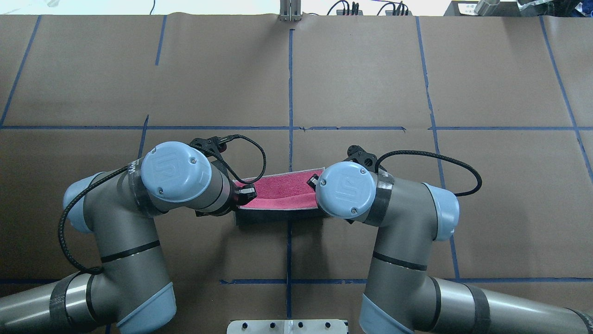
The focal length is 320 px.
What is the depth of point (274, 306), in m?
0.737
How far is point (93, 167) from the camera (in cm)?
85.4
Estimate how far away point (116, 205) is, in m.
0.421
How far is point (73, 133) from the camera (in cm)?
88.8
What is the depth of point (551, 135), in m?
0.896
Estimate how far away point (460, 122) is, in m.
0.905
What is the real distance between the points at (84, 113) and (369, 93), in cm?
80.6
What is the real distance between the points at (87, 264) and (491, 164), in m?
1.042
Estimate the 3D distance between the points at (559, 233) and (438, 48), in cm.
59.9
